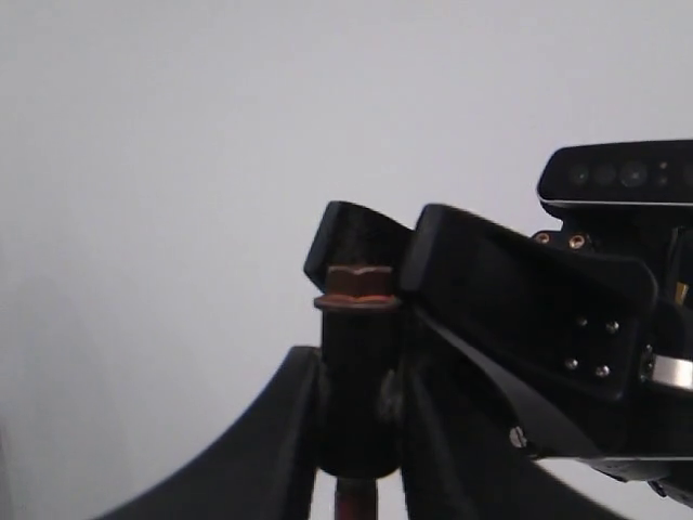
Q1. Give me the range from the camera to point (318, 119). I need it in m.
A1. approximately 0.819 meters

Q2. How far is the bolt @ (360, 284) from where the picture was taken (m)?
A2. approximately 0.109 meters

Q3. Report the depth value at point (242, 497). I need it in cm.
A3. approximately 6.4 centimeters

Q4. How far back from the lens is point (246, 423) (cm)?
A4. approximately 8.4 centimeters

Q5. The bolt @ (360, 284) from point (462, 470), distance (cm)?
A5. approximately 4.5 centimeters

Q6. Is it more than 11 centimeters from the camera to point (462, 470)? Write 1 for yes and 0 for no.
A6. 0

